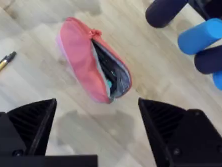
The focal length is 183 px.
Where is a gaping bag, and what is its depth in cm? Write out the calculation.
Location: (83, 60)
Edges: (63, 23), (120, 97)
Size in the image = √((120 - 63)² + (97 - 23)²) = 93 px
Actual size ≈ 22.8 cm
Depth = focal length · actual size / size in the image = 183 · 22.8 / 93 = 44.9 cm
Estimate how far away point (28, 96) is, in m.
0.46
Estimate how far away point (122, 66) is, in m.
0.42
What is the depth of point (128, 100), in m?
0.49
